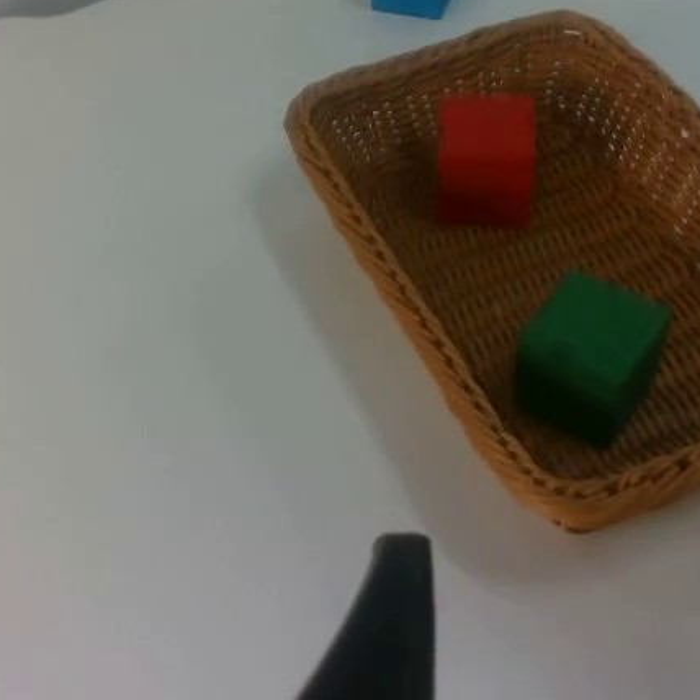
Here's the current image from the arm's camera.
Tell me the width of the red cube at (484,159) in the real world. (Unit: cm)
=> 5.1 cm
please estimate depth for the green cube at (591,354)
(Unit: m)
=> 0.421 m
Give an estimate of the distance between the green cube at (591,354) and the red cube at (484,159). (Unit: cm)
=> 13.6 cm
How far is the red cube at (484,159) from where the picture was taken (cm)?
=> 51.0 cm
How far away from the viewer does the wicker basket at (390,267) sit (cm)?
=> 45.9 cm
